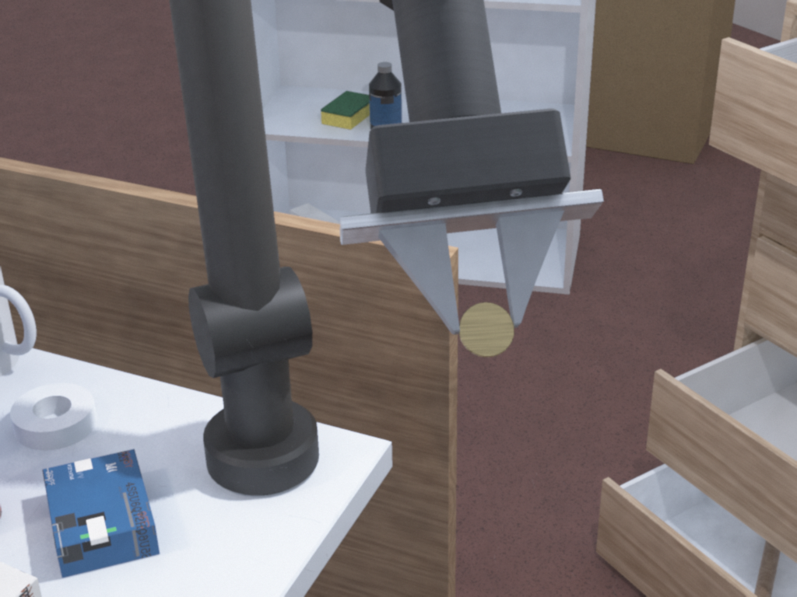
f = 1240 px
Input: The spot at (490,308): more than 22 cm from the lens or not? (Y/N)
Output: Y
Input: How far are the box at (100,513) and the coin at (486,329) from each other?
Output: 49.0 cm
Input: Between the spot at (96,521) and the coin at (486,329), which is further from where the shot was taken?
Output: the spot at (96,521)
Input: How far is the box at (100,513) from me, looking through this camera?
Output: 90.9 cm
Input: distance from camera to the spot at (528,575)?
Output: 193.8 cm
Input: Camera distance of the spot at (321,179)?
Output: 292.2 cm
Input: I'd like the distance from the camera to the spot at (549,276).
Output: 268.1 cm
